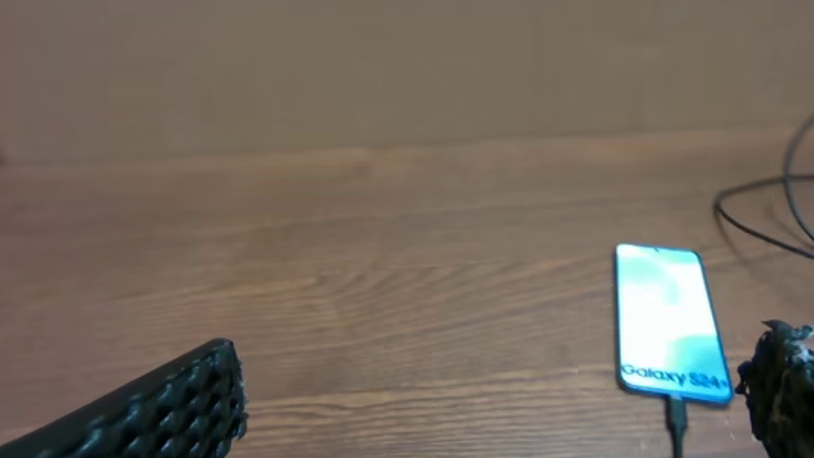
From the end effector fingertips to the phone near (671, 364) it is 30.2 cm.
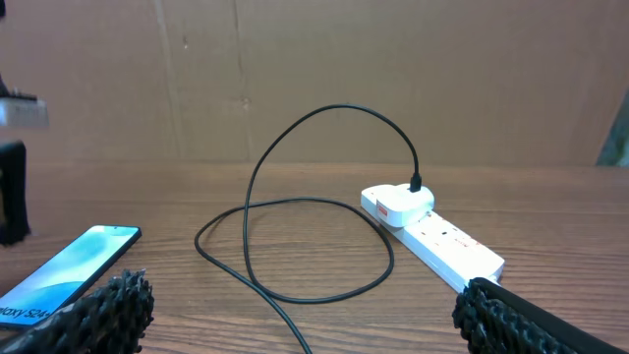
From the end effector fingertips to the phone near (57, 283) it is 37.5 cm.
